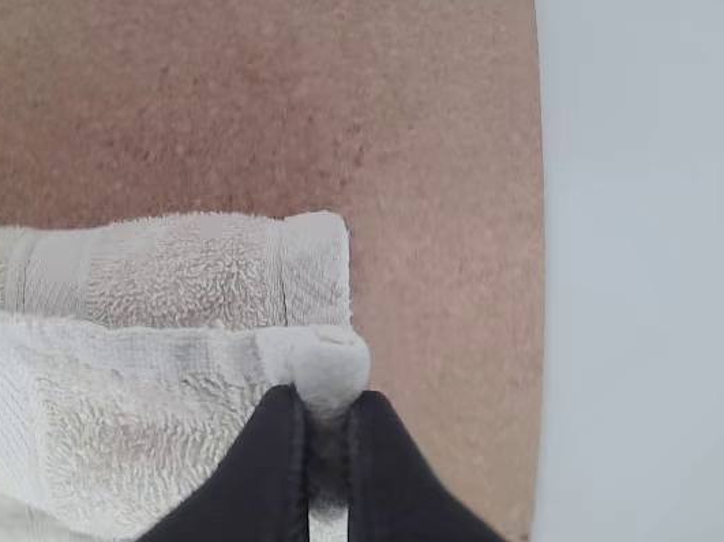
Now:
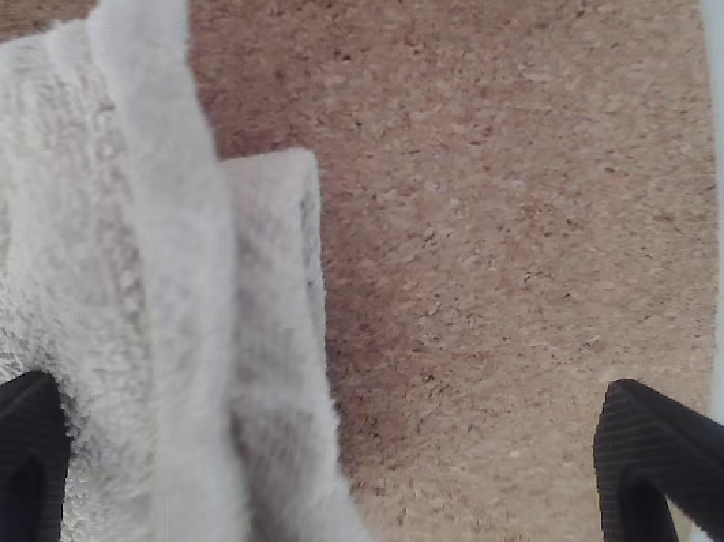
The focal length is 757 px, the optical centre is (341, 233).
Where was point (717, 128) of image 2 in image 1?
[552, 338]
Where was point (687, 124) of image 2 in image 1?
[534, 335]
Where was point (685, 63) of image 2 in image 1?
[536, 302]
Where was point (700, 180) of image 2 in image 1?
[539, 365]
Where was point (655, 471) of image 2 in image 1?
on the gripper
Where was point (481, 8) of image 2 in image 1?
[428, 269]
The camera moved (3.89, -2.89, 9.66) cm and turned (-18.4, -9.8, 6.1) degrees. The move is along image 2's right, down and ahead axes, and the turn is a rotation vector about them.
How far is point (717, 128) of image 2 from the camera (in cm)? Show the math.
Match in image 1: (552, 338)
Lens distortion: too large to triangulate
Depth by eye: about 11.1 cm
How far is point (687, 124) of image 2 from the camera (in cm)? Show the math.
Match in image 1: (534, 335)
Lens distortion: too large to triangulate
Depth by eye: about 11.1 cm
